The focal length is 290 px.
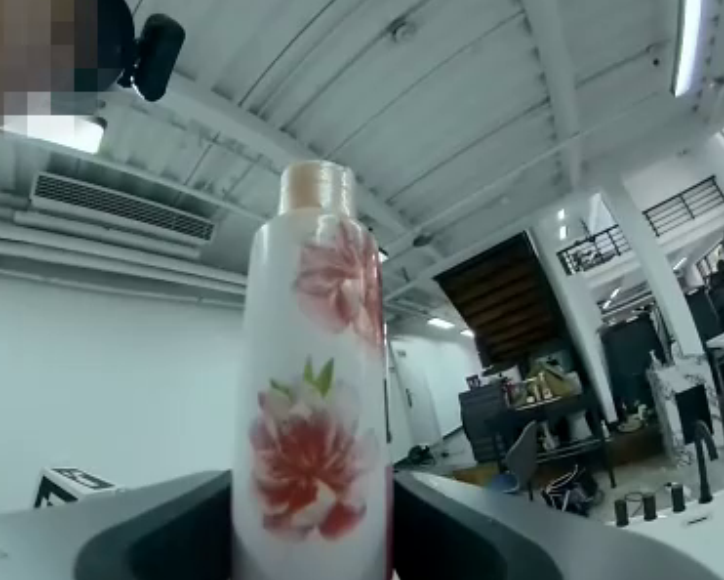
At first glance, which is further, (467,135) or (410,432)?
(410,432)

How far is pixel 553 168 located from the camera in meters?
2.838

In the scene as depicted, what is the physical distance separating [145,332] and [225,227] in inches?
45.11

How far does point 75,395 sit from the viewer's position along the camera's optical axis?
1.422m

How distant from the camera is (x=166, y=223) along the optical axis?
181.7cm

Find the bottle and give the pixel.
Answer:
(317, 489)

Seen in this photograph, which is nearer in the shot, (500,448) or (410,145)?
(410,145)

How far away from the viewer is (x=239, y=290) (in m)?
2.624

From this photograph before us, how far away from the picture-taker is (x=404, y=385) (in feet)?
16.267

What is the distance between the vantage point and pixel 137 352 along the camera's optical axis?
1.935 m

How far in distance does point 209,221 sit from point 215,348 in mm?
1214

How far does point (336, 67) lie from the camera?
1495 millimetres

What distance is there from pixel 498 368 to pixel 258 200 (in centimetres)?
362.3

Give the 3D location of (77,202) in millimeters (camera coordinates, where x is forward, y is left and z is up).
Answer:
(1335, 1742, 628)

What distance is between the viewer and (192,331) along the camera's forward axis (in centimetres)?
241.9

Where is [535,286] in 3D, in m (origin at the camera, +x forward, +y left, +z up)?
(4.049, -2.514, 0.107)

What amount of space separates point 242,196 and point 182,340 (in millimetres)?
1376
